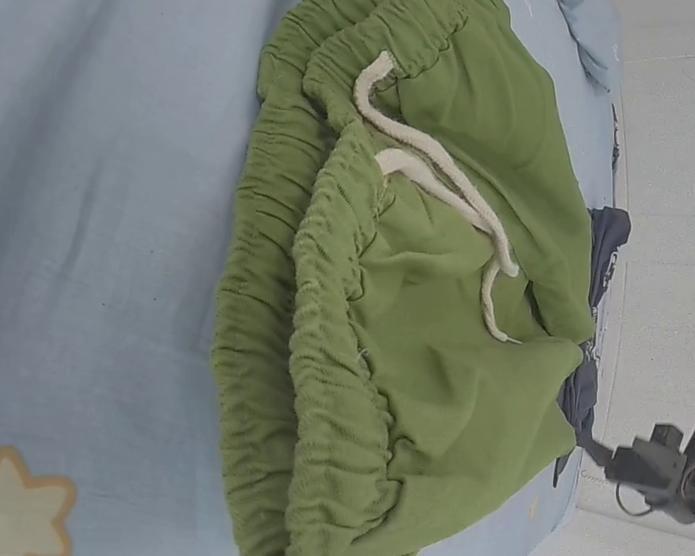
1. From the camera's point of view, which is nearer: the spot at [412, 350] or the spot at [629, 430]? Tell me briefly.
Should be the spot at [412, 350].
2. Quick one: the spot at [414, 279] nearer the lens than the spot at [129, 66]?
No.
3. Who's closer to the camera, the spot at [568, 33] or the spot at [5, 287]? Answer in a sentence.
The spot at [5, 287] is closer to the camera.
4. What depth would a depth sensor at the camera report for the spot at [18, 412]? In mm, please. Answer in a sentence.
The camera is 73 millimeters from the spot at [18, 412].
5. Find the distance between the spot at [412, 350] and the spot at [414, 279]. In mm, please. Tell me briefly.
About 29 millimeters.
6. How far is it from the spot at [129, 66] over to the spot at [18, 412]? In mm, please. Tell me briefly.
About 96 millimeters.
